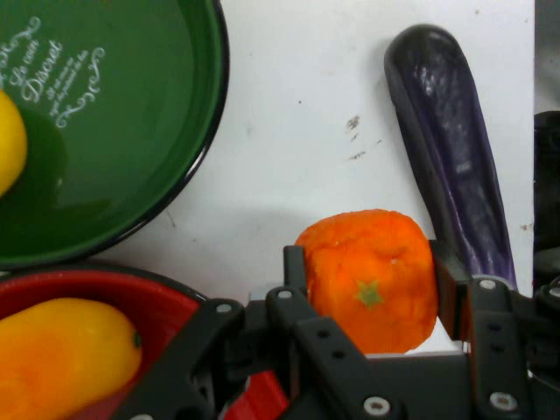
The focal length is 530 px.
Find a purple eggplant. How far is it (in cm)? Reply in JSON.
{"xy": [451, 144], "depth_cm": 27.9}
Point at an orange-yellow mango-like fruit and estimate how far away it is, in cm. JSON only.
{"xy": [60, 354], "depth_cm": 24.5}
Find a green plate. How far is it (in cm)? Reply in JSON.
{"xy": [122, 132], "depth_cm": 30.7}
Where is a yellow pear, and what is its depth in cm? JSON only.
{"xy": [10, 139], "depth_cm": 27.0}
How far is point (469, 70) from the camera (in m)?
0.283
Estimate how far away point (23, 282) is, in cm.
26.4
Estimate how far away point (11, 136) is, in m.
0.271
